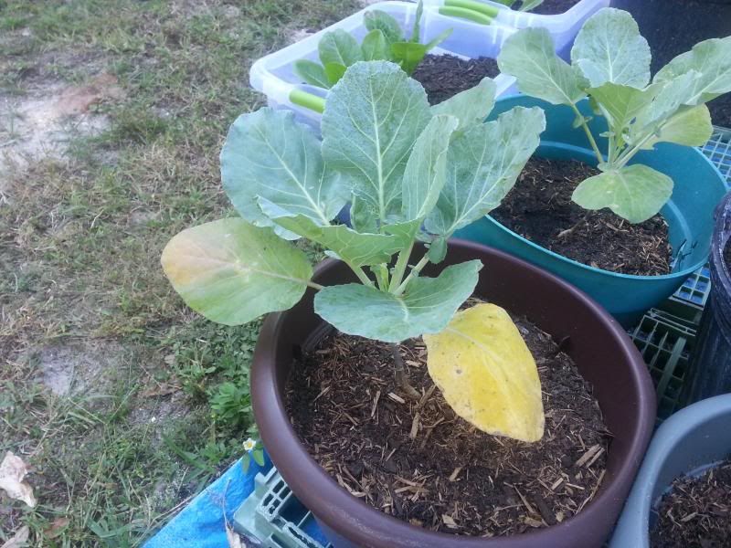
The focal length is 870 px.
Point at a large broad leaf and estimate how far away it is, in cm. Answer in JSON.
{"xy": [402, 308], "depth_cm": 75.5}
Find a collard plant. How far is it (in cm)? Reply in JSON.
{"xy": [381, 247], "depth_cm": 75.3}
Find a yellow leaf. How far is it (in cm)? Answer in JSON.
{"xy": [488, 374], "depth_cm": 75.6}
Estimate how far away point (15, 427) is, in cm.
112.4
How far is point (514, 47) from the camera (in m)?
1.055
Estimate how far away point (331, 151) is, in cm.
81.1
